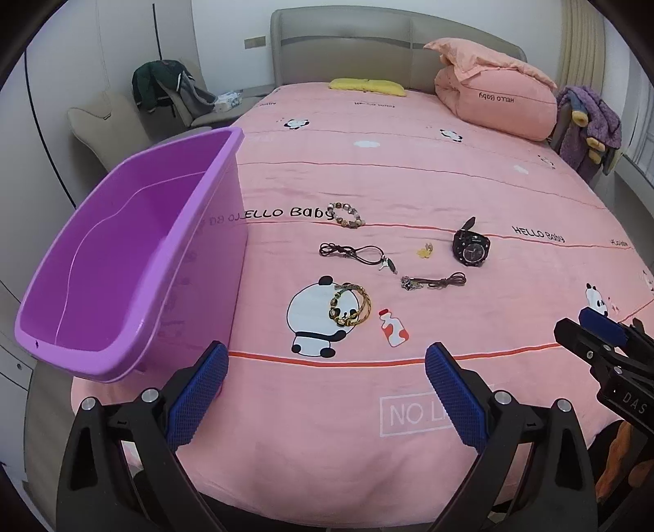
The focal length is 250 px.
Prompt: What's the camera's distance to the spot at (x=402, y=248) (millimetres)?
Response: roughly 392 mm

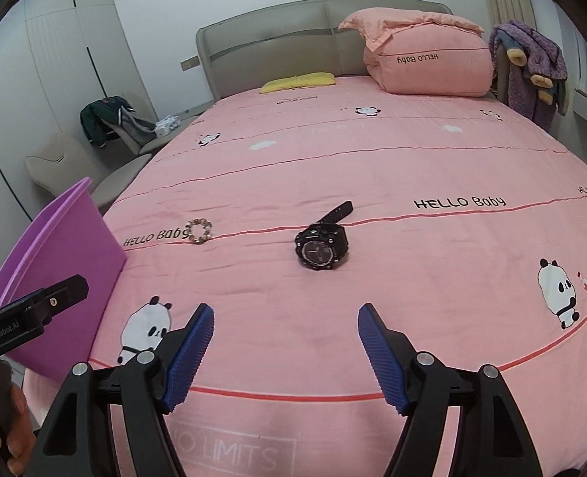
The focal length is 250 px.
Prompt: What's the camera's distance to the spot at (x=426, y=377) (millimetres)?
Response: roughly 62 mm

